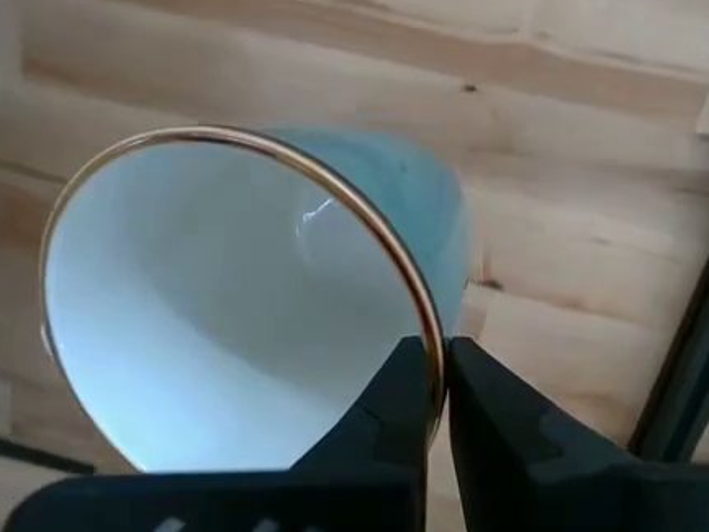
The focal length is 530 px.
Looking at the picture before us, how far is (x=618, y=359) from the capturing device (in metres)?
0.250

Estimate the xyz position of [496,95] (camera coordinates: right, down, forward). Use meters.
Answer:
(0.062, -0.074, 0.226)

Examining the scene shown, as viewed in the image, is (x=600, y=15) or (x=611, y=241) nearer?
(x=600, y=15)

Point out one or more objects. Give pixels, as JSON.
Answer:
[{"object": "thin gold-edged lip", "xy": [251, 139]}]

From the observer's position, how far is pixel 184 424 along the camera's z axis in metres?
0.136

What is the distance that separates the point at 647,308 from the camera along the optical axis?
23.9 centimetres

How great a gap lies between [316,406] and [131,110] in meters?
0.192

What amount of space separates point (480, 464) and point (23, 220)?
296 mm

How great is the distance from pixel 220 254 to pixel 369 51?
0.135 metres

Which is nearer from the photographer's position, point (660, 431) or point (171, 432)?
point (171, 432)

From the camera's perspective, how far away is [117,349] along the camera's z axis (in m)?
0.135

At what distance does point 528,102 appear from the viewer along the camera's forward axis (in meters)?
0.224

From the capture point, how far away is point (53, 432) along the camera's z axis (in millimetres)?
335

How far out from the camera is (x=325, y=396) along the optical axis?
0.138 m

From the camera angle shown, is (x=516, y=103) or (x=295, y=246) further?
(x=516, y=103)

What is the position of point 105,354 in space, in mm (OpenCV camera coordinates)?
(-61, 22, 134)

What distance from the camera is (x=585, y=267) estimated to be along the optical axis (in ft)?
0.786

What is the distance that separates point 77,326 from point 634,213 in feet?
0.713
